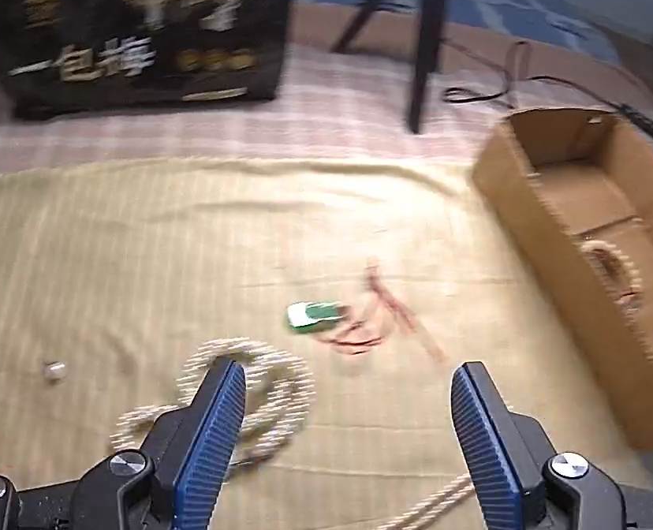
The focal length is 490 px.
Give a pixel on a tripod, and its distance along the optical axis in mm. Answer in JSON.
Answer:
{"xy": [430, 10], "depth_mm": 353}

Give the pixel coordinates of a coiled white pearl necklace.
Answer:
(265, 389)

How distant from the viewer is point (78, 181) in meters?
0.301

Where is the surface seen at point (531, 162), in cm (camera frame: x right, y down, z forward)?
(17.8, -8.8, 39.0)

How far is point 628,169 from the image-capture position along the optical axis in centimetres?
38.6

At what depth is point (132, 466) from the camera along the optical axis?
76mm

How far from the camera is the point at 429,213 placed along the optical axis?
34.4cm

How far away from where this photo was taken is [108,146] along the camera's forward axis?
329 millimetres

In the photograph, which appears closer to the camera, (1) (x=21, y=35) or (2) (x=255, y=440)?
(2) (x=255, y=440)

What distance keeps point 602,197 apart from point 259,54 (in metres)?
0.324

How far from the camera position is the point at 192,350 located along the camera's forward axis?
25.8 centimetres

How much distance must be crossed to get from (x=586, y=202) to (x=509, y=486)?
378 mm

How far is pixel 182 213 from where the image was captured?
0.998ft

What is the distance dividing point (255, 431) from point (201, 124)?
23.7 cm

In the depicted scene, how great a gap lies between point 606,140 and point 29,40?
0.504 m

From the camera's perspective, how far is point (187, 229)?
29.9 cm

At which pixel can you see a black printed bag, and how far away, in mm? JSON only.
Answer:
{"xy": [139, 26], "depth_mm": 304}

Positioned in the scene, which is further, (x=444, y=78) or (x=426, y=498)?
(x=444, y=78)

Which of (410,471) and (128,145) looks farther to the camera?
(128,145)

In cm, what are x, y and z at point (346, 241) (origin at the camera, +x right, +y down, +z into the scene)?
(1.3, -1.5, 31.7)
